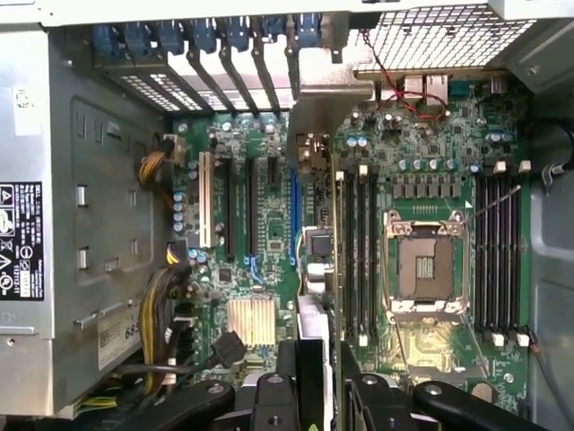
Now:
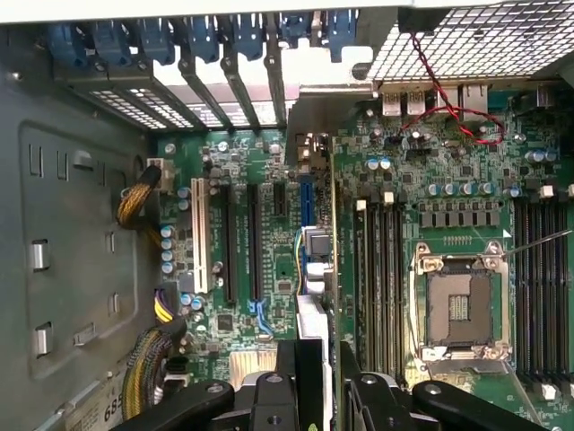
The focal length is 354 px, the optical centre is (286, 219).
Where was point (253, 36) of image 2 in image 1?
[241, 33]
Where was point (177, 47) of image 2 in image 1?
[185, 41]
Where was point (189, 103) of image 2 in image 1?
[199, 90]
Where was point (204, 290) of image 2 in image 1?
[208, 245]
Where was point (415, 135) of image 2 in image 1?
[388, 117]
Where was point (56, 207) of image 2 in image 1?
[94, 163]
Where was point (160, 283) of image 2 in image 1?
[172, 239]
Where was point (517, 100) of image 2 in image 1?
[479, 88]
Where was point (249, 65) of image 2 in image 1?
[239, 56]
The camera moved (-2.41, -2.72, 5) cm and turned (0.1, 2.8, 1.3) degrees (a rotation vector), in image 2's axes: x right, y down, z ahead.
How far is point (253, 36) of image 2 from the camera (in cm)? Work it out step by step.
Match in image 1: (241, 33)
Lens distortion: small
With the camera's turn undone = (241, 33) rotated by (-0.1, -2.8, -1.3) degrees = (219, 34)
Shift in x = 219 − 253 = -34 px
Pixels from centre = 219 − 286 = -67 px
Depth = (focal length × move right − pixels from centre × move ahead) ÷ shift = (354 × (-2.41) − (-67) × 5) ÷ (-34) = (-853.14 − (-335)) ÷ (-34) = -518.14 ÷ (-34) = 15.2 cm
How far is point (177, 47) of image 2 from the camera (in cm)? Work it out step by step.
Match in image 1: (185, 41)
Lens distortion: small
With the camera's turn undone = (185, 41) rotated by (-0.1, -2.8, -1.3) degrees = (162, 42)
Shift in x = 162 − 177 = -15 px
Pixels from centre = 162 − 286 = -124 px
Depth = (focal length × move right − pixels from centre × move ahead) ÷ shift = (354 × (-2.41) − (-124) × 5) ÷ (-15) = (-853.14 − (-620)) ÷ (-15) = -233.14 ÷ (-15) = 15.5 cm
